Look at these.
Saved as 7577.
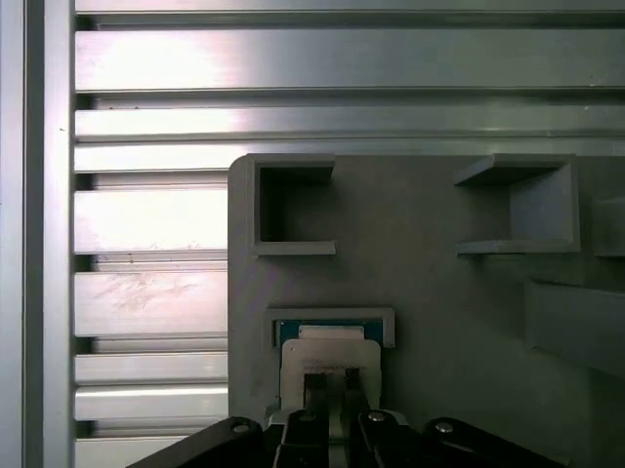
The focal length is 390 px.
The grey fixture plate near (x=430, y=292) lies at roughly one hundred eighty-three millimetres from the camera.
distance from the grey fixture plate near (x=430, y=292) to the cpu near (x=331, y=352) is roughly fifty-six millimetres
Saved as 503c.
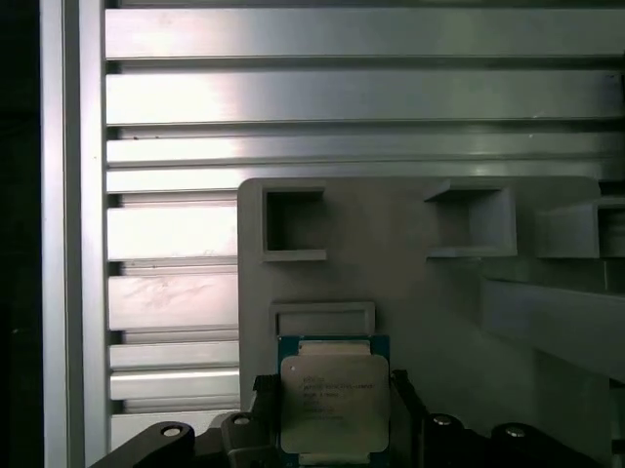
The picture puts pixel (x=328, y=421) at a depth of one hundred forty-nine millimetres.
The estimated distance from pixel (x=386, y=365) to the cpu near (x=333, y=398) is twenty-four millimetres.
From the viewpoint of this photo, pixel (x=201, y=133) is two hundred thirty-one millimetres away.
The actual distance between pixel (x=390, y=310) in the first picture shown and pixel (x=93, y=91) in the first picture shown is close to one hundred seventy-eight millimetres.
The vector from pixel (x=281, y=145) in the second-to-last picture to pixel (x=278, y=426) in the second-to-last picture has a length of one hundred twenty-nine millimetres.
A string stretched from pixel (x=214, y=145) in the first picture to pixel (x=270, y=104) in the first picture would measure thirty-five millimetres.
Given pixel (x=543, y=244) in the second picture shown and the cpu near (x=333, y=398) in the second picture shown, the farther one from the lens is pixel (x=543, y=244) in the second picture shown.
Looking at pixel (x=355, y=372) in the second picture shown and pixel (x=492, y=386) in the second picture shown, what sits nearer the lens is pixel (x=355, y=372) in the second picture shown.
